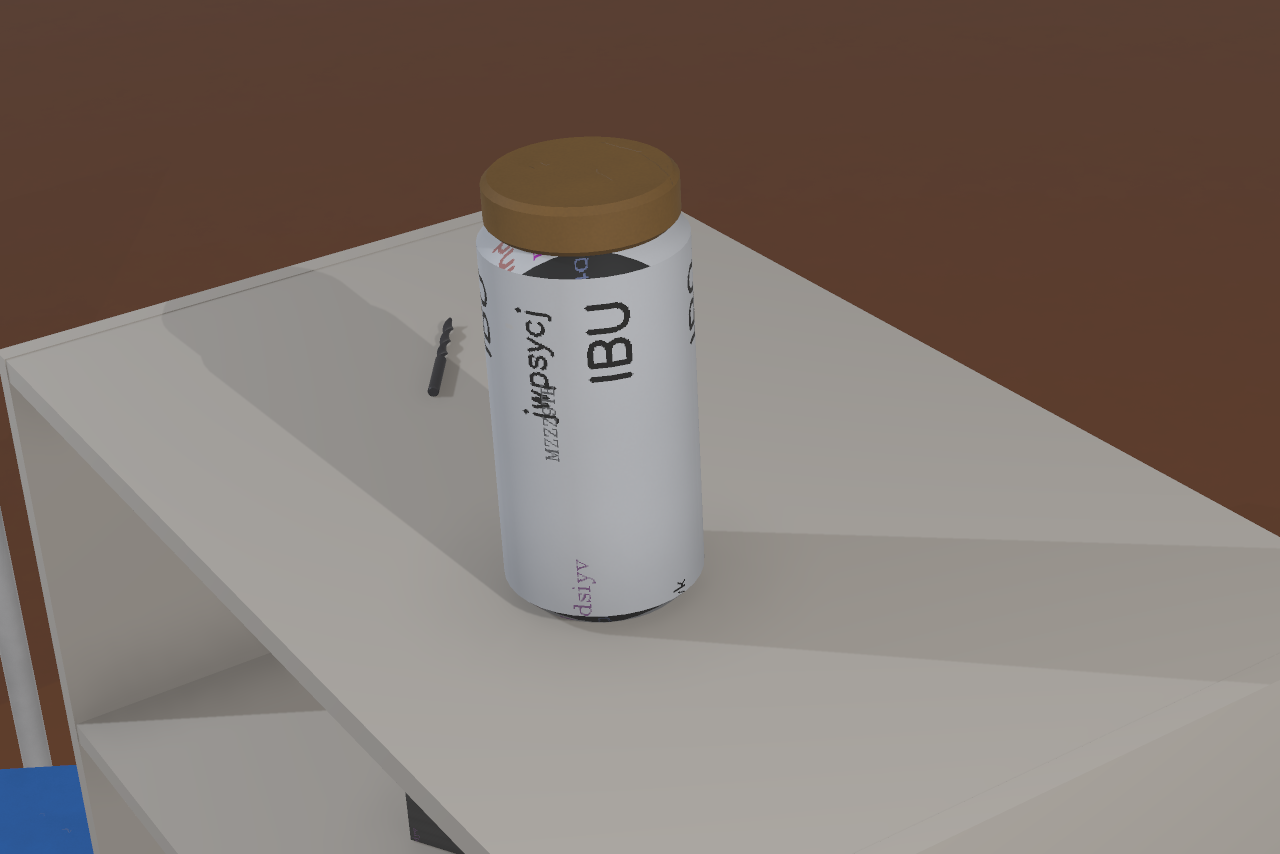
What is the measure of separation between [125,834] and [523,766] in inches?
16.37

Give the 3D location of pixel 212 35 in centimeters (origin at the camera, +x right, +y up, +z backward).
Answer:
(-85.0, 77.9, -473.4)

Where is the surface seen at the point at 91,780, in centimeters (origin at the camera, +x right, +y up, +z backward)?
(-23.2, -14.9, -100.5)

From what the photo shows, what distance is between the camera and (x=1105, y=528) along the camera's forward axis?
762mm

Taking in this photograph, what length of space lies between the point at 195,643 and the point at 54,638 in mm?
61

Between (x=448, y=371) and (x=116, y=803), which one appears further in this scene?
(x=116, y=803)

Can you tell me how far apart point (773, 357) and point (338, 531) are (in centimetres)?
18.8

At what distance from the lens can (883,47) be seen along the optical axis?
4.48 m

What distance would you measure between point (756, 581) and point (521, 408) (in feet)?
0.34

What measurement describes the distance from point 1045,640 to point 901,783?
0.274 feet

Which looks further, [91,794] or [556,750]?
[91,794]

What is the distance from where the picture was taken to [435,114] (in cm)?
427.9

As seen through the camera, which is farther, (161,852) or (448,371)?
(161,852)

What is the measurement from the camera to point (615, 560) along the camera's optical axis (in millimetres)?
711

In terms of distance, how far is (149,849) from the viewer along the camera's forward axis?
1.04 m

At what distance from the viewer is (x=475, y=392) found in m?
0.87

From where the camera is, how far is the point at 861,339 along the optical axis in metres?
0.89

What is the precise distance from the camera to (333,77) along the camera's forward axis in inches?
176.37

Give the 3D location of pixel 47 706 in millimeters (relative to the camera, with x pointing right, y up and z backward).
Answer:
(-664, -313, -2668)

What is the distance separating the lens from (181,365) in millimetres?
900

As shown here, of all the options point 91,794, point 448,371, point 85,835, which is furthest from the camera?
point 85,835

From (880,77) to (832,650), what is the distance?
3.72 metres

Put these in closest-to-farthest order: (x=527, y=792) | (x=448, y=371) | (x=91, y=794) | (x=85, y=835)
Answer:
(x=527, y=792) < (x=448, y=371) < (x=91, y=794) < (x=85, y=835)
